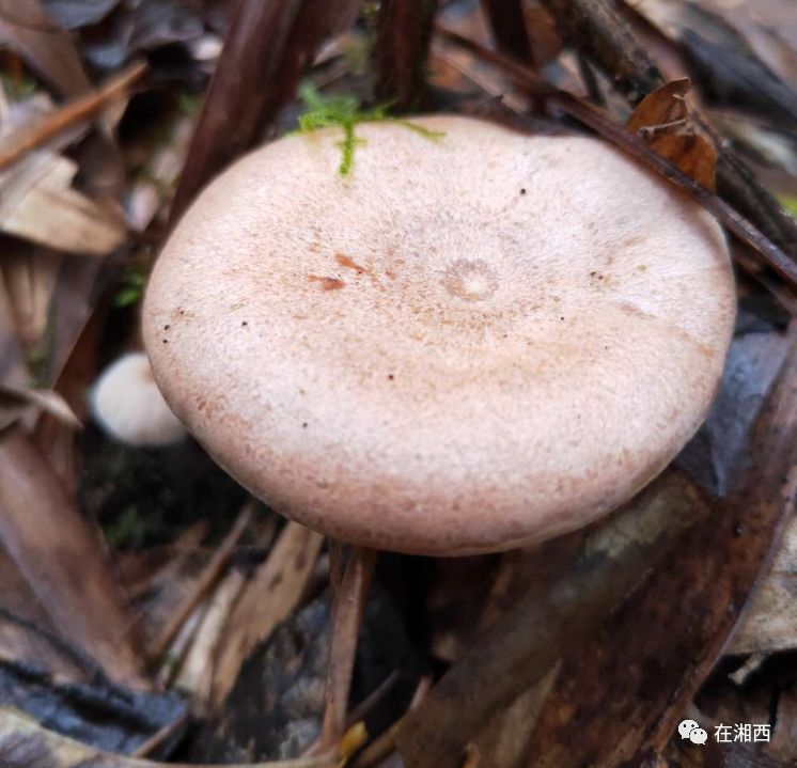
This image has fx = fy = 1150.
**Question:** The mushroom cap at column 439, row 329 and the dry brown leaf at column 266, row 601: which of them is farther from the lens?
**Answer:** dry brown leaf

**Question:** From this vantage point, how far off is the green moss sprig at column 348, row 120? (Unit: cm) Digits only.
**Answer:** 16

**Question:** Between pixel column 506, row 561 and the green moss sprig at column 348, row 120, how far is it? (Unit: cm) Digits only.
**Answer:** 6

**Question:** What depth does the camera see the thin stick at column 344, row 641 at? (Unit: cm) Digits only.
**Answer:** 15

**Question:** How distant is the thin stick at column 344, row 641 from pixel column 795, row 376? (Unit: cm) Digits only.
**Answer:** 7

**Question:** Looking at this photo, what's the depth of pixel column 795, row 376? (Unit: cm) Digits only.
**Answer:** 15

